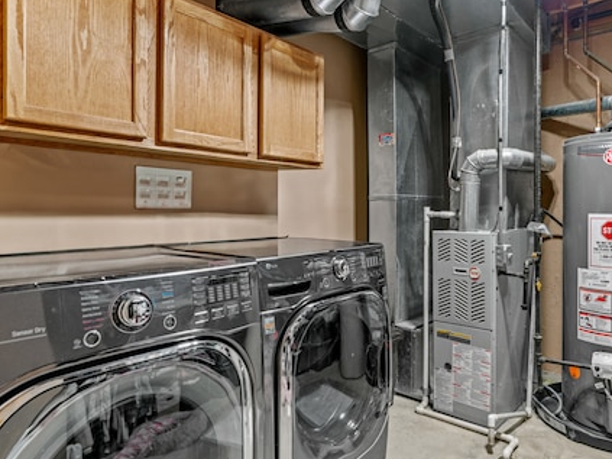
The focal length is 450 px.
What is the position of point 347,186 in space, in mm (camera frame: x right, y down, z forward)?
(305, -304, 3143)

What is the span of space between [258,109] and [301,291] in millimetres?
914

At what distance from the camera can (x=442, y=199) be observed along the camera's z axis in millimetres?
3342

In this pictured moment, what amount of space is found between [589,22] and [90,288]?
3.49 meters

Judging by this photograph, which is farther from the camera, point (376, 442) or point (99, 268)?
point (376, 442)

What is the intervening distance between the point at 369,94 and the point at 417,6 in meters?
0.72

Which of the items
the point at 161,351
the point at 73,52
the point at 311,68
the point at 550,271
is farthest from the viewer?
the point at 550,271

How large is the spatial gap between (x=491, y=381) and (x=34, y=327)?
2202mm

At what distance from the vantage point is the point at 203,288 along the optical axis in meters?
1.23

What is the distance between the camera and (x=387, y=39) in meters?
2.94

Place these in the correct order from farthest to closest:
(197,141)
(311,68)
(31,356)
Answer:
1. (311,68)
2. (197,141)
3. (31,356)

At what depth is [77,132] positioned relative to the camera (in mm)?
1508

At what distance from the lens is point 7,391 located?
899 mm

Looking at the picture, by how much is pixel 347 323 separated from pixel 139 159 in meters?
1.13

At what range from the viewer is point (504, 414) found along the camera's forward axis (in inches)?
92.3

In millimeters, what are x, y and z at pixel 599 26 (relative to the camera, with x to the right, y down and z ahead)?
(2020, -1391, 2936)

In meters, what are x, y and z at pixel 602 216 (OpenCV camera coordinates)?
(1.56, -0.07, 2.21)

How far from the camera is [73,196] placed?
1823 mm

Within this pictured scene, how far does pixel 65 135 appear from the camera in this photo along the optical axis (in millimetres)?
1487

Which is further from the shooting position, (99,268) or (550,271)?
(550,271)

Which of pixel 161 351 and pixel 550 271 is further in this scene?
pixel 550 271

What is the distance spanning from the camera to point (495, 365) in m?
2.34

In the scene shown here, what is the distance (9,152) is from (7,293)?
96 centimetres
